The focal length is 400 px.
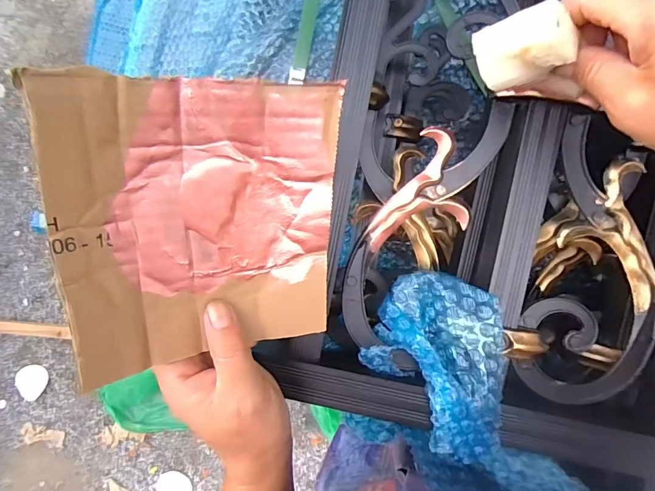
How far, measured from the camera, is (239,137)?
21.7 centimetres

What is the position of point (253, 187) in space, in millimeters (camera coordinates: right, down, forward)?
(-44, -34, 229)

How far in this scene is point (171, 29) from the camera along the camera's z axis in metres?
0.49

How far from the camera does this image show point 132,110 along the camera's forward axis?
0.18m

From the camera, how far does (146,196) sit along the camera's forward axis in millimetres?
200

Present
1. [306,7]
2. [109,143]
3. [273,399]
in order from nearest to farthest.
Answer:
[109,143], [273,399], [306,7]

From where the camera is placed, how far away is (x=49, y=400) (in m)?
1.17

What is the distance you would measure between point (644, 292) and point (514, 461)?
0.16 meters

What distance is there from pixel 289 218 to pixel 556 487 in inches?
11.01

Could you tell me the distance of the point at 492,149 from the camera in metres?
0.31

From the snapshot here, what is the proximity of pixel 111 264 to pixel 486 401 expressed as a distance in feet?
0.85

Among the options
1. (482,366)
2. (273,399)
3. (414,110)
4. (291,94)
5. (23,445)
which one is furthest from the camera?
(23,445)

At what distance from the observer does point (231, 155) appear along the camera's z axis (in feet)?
0.72

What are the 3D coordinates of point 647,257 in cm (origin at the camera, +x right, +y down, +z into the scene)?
(22.9, 0.9, 31.2)

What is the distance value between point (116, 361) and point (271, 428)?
9.7 centimetres

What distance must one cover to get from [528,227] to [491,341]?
87 millimetres

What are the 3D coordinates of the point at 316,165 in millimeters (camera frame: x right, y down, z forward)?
(-8, -48, 237)

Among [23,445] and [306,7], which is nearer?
[306,7]

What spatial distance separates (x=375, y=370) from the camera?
29.7cm

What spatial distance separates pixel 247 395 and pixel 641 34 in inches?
10.65

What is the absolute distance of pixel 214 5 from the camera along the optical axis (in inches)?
18.28

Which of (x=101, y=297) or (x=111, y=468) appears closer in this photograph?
(x=101, y=297)

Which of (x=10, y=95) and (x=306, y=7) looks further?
(x=10, y=95)
